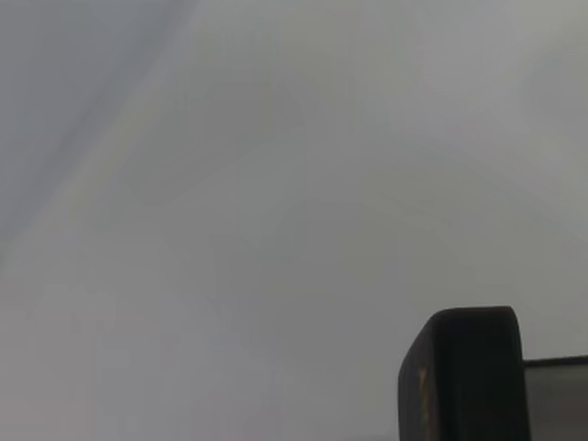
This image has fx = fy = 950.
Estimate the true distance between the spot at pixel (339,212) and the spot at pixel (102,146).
roughly 10.3 cm
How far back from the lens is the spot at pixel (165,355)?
roughly 34.1 cm
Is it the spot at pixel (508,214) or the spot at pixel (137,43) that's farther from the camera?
the spot at pixel (137,43)
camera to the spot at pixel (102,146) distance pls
roughly 38.2 cm
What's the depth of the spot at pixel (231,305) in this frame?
roughly 34.4 cm
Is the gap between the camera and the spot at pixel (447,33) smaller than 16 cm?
no
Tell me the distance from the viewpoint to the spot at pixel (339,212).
roughly 35.0 cm
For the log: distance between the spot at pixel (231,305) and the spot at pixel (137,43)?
roughly 12.4 cm
